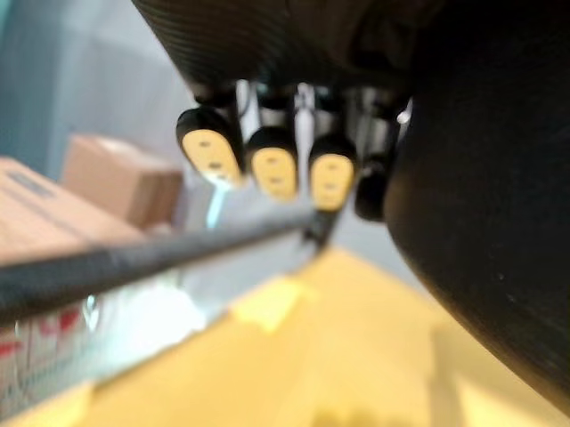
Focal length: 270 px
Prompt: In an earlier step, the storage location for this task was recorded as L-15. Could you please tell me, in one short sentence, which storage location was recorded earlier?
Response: The recorded storage location was L-15.

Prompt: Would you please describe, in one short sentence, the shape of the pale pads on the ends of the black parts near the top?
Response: They are elongated ovals with rounded ends.

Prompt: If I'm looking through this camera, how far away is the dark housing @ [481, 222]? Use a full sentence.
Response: Relative to the camera, the dark housing @ [481, 222] sits at a depth of 48 millimeters.

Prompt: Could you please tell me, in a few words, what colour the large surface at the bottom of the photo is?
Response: Yellow-orange

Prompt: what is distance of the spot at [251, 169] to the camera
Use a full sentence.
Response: The depth of the spot at [251, 169] is 99 millimeters.

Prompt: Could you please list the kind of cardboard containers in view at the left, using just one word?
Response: Boxes

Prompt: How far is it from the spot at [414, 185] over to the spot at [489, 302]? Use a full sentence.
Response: A straight line from the spot at [414, 185] to the spot at [489, 302] would be 28 millimeters long.

